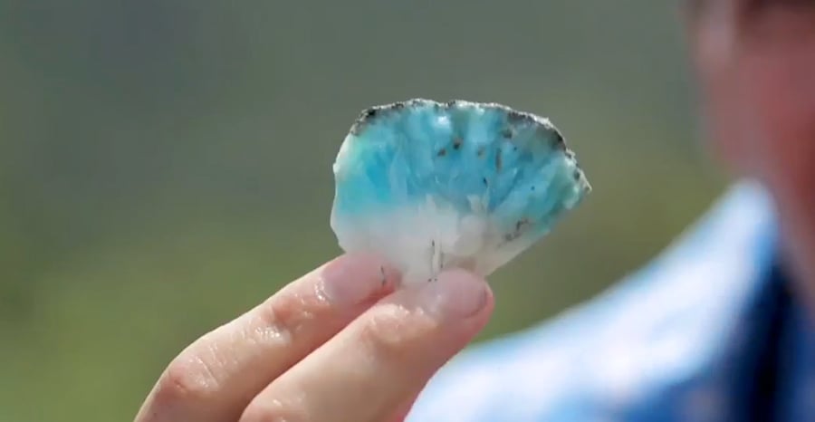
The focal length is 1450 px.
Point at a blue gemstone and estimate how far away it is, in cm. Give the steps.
Pixel: (450, 186)
Edge pixels: (336, 193), (584, 175)
Apparent size = √((584 − 336)² + (193 − 175)²) = 249 px
Real size ≈ 5.0 cm
Distance from the camera = focal length × real size / apparent size = 1450 × 5.0 / 249 = 29.1 cm
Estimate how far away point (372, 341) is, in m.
0.298
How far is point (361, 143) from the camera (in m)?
0.291
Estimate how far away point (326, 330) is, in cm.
30.7
